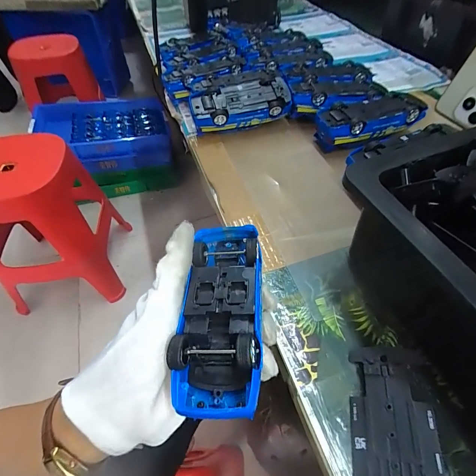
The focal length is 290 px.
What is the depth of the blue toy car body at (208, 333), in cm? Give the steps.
Endpoints: (214, 228), (214, 419)
Real span ≈ 13.0 cm
Span in the image = 419 − 228 = 191 px
Depth = focal length × real span / span in the image = 290 × 13.0 / 191 = 19.7 cm
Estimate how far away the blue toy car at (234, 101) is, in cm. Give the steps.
Endpoints: (189, 109), (290, 91)
Real span ≈ 13.9 cm
Span in the image = √((290 − 189)² + (109 − 91)²) = 103 px
Depth = focal length × real span / span in the image = 290 × 13.9 / 103 = 39.1 cm
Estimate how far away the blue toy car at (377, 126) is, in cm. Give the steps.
Endpoints: (314, 134), (427, 108)
Real span ≈ 14.8 cm
Span in the image = √((427 − 314)² + (134 − 108)²) = 116 px
Depth = focal length × real span / span in the image = 290 × 14.8 / 116 = 37.0 cm
